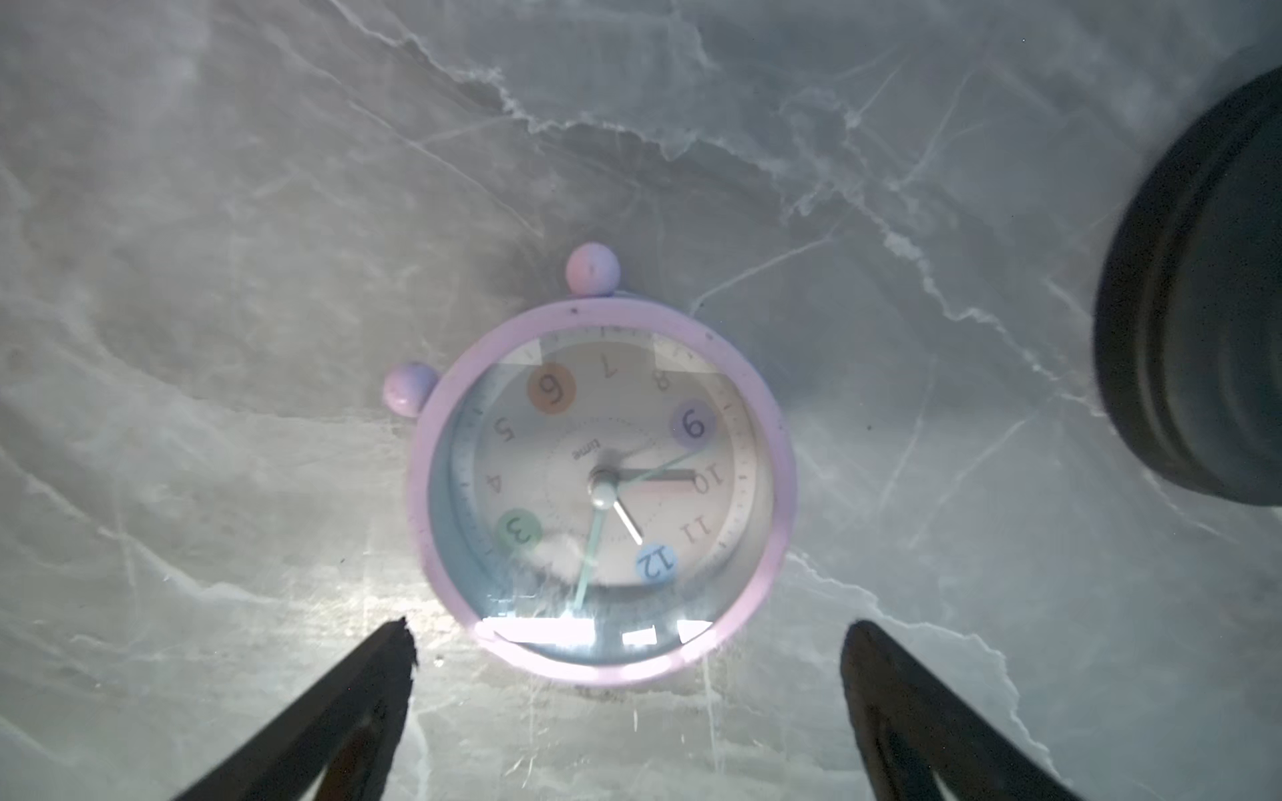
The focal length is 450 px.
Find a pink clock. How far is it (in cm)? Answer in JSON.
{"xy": [603, 488], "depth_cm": 10.6}
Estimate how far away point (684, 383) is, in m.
0.10
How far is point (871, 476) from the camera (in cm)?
13.4
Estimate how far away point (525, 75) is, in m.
0.11
